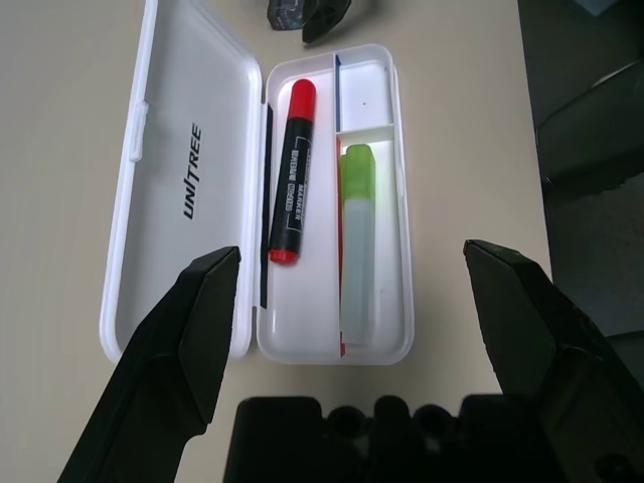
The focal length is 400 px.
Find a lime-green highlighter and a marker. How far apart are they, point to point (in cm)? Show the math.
Lime-green highlighter: pixel (358, 163), depth ≈ 22.4 cm
Marker: pixel (287, 228), depth ≈ 22.9 cm
Gap in the image plane ≈ 5.5 cm
Depth gap = 22.9 − 22.4 = 0.5 cm
Distance = √(gap in the image plane² + depth gap²) = √(5.5² + 0.5²) = 5.5 cm
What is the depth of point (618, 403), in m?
0.07
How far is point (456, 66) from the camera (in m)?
0.25
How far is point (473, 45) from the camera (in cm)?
24.9
